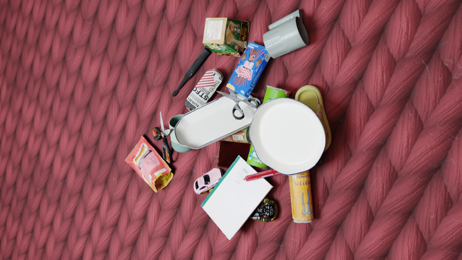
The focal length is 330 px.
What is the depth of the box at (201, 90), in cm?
109.8
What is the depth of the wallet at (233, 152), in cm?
104.9
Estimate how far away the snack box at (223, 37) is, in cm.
102.1
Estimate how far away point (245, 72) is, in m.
0.985
